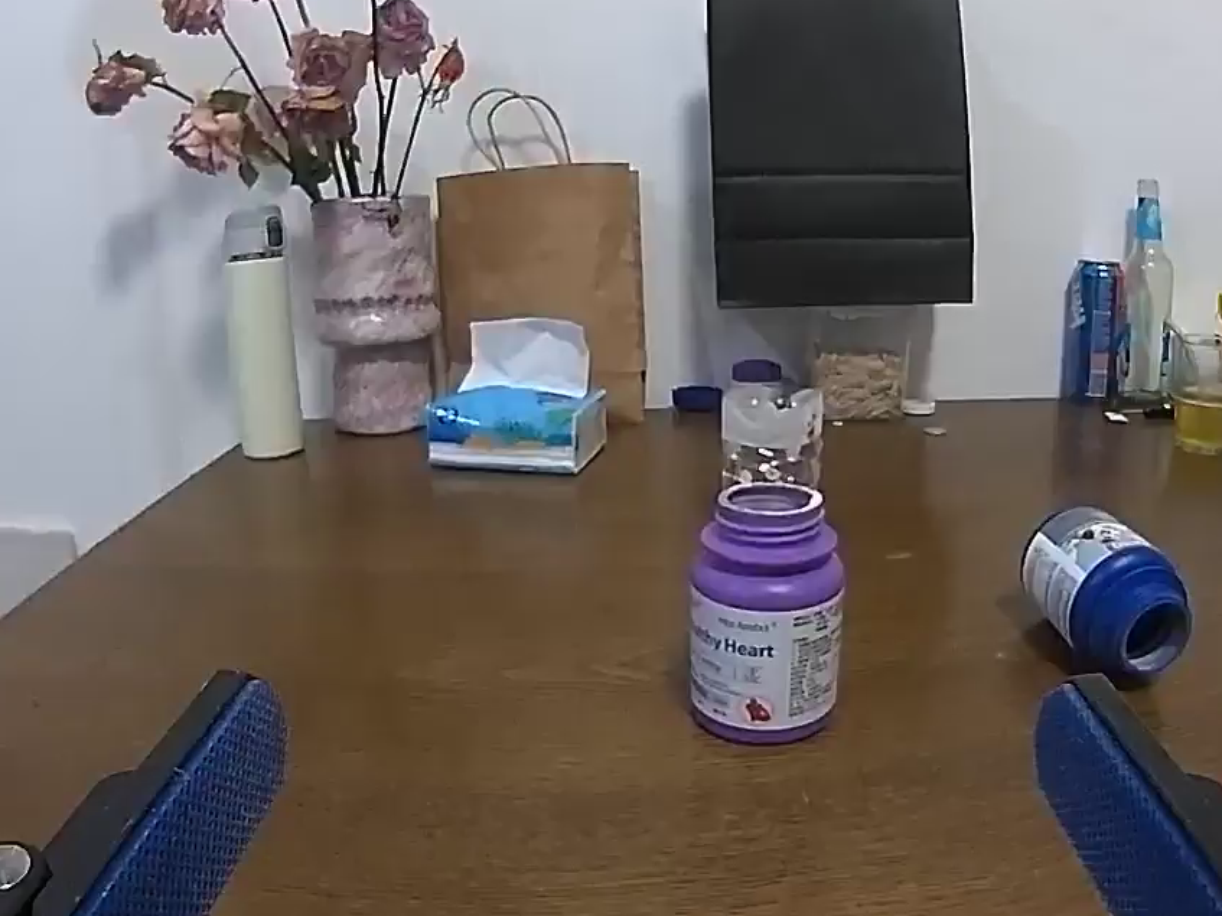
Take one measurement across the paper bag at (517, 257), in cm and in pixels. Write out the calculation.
Actual span: about 21.0 cm
Endpoints: (439, 260), (641, 254)
Span in pixels = sqrt((641 - 439)^2 + (260 - 254)^2) = 202 px
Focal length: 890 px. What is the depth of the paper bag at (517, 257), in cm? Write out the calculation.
Depth = focal length * actual span / span in pixels = 890 * 21.0 / 202 = 92.5 cm
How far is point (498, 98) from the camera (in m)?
0.901
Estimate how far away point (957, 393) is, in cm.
99.5
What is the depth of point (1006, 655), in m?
0.410
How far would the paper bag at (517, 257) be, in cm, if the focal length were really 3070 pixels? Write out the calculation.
Depth = focal length * actual span / span in pixels = 3070 * 21.0 / 202 = 319.2 cm
